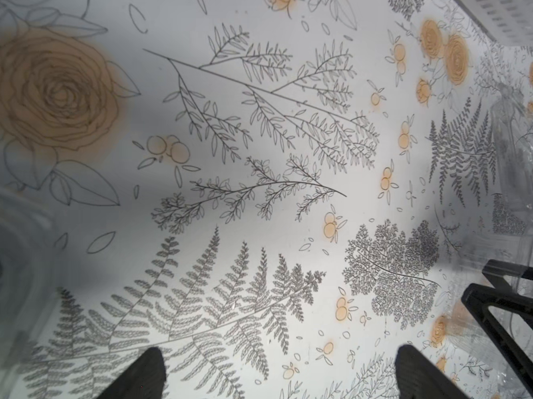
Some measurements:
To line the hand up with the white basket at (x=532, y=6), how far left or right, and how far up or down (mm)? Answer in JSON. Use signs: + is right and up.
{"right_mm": 191, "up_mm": 122}
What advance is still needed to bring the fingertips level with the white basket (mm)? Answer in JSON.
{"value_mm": 179}
